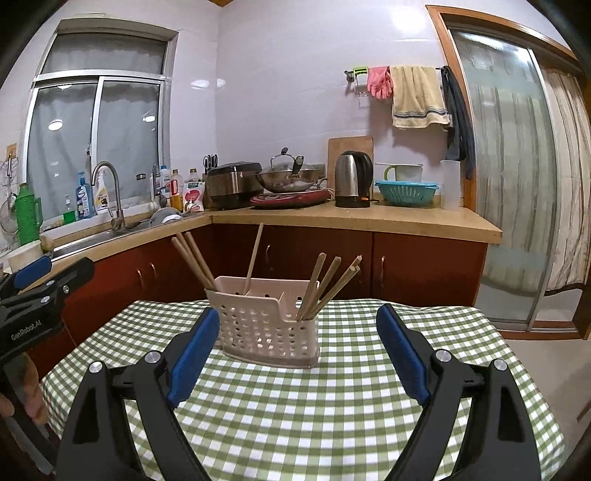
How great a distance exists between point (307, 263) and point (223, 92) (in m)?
1.598

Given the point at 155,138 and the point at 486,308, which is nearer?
the point at 486,308

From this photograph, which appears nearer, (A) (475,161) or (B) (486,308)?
(A) (475,161)

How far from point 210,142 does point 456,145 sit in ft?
5.469

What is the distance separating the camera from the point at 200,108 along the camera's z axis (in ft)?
4.585

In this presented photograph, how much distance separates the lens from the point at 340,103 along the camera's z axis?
1085mm

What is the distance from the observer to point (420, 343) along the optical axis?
81mm

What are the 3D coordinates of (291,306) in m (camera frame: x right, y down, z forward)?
(-0.009, 0.099, 0.389)

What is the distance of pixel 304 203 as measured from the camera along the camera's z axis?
946 mm

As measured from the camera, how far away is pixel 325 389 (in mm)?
311

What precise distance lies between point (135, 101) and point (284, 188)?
1.411 meters

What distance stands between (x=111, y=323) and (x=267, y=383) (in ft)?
1.637

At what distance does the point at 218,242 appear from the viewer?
103.8 centimetres

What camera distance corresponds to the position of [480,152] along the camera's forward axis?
930 millimetres

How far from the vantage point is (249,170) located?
1.120 meters

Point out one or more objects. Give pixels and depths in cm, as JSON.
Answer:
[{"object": "table", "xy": [332, 407], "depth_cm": 27.4}]

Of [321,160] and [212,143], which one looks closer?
[321,160]

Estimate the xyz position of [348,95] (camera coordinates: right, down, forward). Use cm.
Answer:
(29.4, -87.5, 104.4)
